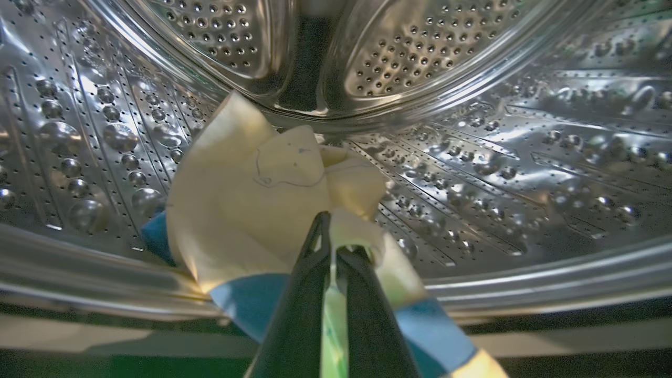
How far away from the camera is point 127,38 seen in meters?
0.25

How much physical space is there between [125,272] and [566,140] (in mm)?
330

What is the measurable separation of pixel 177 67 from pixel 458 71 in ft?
1.08

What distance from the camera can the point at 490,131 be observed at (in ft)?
0.89

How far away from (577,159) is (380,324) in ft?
0.79

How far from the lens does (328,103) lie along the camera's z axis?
13.51 inches

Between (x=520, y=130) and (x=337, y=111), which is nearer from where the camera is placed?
(x=520, y=130)

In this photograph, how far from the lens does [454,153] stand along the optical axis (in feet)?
0.93

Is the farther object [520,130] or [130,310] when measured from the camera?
[520,130]

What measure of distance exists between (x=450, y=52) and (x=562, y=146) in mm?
156

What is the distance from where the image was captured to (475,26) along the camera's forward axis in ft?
0.89

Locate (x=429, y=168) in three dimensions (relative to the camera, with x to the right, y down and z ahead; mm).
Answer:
(105, -16, 289)

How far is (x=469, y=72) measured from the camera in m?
0.30

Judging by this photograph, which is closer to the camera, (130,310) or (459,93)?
(130,310)

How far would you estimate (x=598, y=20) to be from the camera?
210 millimetres

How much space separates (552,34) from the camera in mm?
245

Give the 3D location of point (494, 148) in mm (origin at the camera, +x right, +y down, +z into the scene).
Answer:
(162, -34, 259)

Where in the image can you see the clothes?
[252,200]
